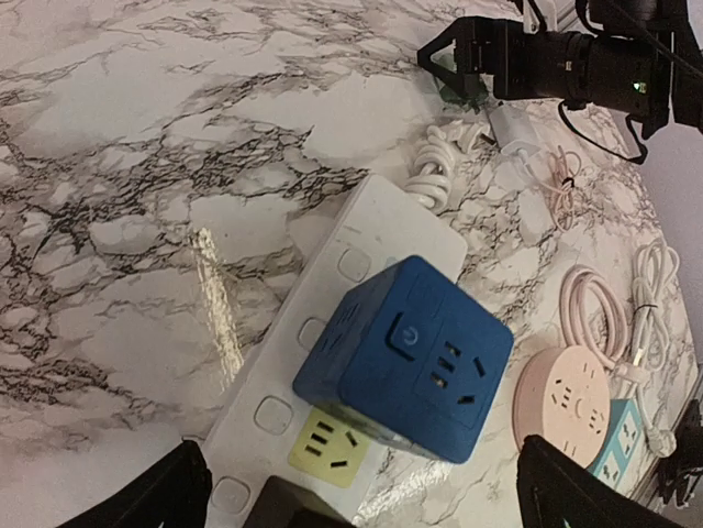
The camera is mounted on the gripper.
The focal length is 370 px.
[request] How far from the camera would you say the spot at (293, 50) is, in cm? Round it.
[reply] approximately 25 centimetres
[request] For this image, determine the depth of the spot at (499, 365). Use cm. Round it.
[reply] approximately 13 centimetres
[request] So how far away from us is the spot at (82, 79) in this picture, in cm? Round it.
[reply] approximately 18 centimetres
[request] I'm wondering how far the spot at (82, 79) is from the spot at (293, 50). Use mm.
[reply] approximately 160 millimetres
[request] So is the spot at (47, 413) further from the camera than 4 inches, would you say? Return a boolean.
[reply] true
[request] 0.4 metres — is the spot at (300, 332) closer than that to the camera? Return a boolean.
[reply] true
